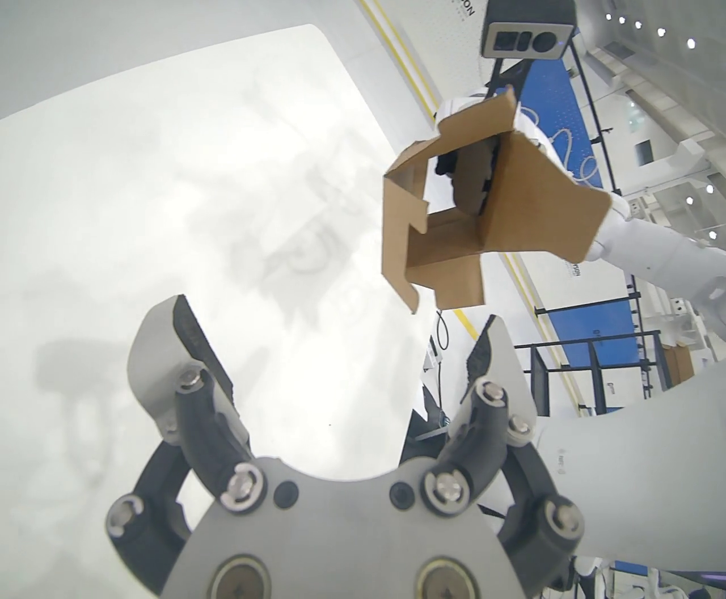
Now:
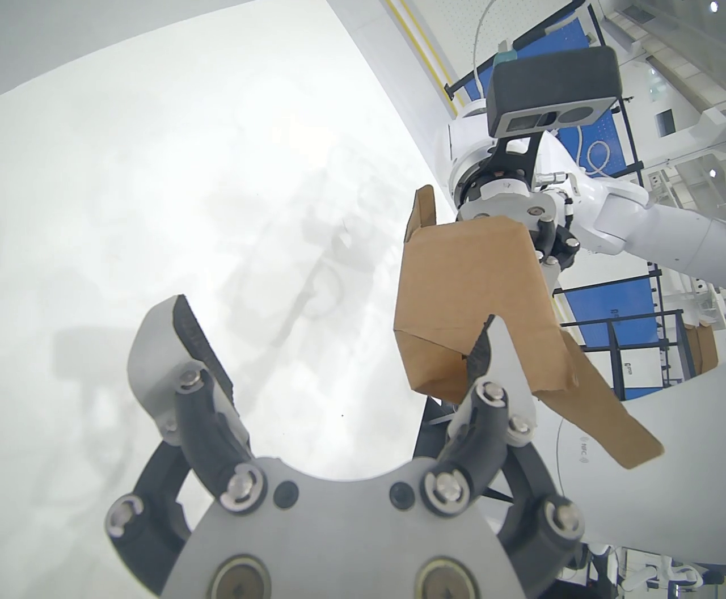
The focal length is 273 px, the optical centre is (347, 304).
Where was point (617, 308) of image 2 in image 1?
[599, 329]
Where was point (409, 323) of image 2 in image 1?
moved
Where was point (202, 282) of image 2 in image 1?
[197, 291]
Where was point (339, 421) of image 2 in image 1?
[326, 430]
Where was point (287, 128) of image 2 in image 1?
[284, 150]
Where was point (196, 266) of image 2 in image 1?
[192, 275]
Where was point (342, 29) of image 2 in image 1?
[338, 61]
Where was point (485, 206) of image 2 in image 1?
hidden
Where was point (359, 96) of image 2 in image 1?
[352, 123]
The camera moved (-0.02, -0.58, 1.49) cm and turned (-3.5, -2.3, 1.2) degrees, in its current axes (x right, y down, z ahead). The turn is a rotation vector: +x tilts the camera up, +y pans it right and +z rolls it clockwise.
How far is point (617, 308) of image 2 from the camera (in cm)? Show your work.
In image 1: (599, 329)
Lens distortion: too large to triangulate
Depth: about 311.2 cm
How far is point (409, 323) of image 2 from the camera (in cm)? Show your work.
In image 1: it moved, so can't triangulate
Depth: about 14.7 cm
